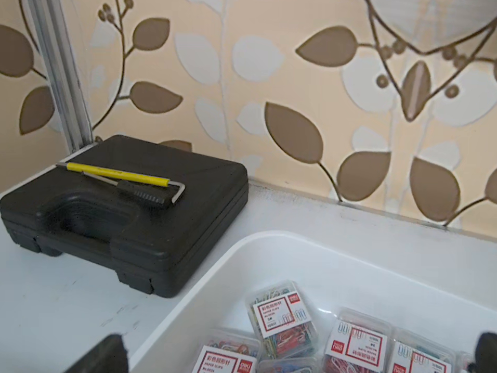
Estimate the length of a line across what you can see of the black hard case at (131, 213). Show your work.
Real span ≈ 25.6 cm
Opposite edges: (19, 187), (221, 234)
Span in pixels = √((221 − 19)² + (234 − 187)²) = 207 px
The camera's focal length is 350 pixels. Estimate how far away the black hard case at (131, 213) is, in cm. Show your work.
Depth = focal length × real span ÷ span in pixels = 350 × 25.6 ÷ 207 = 43.3 cm
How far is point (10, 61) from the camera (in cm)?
57.6
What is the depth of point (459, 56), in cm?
43.1
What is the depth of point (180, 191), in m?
0.43
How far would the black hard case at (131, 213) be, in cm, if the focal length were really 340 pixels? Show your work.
Depth = focal length × real span ÷ span in pixels = 340 × 25.6 ÷ 207 = 42.0 cm
